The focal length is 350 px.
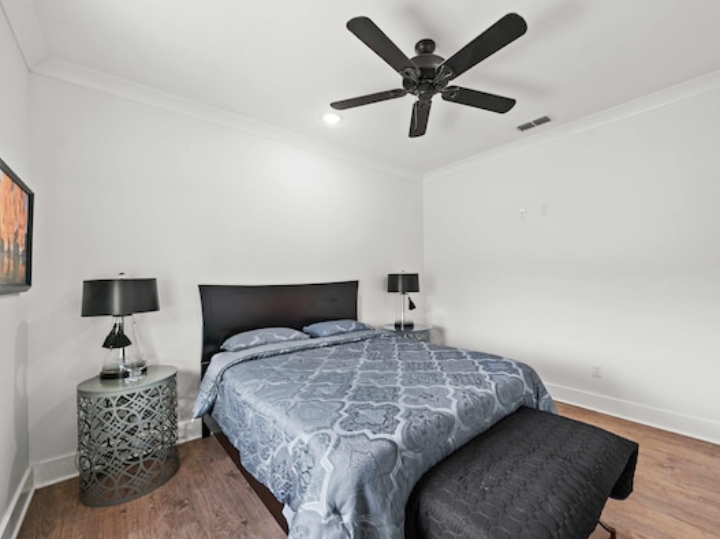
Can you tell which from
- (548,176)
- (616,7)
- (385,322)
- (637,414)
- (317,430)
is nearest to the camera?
(317,430)

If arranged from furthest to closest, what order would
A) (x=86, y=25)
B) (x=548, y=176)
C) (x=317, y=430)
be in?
(x=548, y=176), (x=86, y=25), (x=317, y=430)

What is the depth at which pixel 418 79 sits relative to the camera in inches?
79.0

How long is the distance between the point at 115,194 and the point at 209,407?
160 cm

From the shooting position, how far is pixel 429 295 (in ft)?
15.2

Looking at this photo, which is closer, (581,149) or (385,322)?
(581,149)

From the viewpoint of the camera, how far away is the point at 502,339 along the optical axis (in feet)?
12.3

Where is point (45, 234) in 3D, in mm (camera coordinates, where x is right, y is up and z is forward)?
(-1930, 217, 2354)

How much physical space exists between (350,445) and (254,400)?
0.75 m

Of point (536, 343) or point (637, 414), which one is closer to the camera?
point (637, 414)

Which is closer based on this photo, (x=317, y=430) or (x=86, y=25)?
(x=317, y=430)

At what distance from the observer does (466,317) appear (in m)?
4.13

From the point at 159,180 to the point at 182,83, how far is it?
2.33 feet

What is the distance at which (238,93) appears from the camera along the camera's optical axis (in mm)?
2744

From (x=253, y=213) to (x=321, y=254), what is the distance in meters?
0.80

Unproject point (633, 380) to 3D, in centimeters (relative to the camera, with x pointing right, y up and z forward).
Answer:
(229, -93, 277)

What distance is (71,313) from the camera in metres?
2.41

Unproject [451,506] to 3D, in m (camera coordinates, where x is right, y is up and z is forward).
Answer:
(0.32, -0.81, 1.17)

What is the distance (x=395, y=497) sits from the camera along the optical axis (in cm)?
124

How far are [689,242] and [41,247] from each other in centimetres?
444

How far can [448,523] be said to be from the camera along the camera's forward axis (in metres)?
1.14

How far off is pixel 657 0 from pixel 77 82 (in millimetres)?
3452

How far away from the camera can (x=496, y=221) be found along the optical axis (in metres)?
3.82
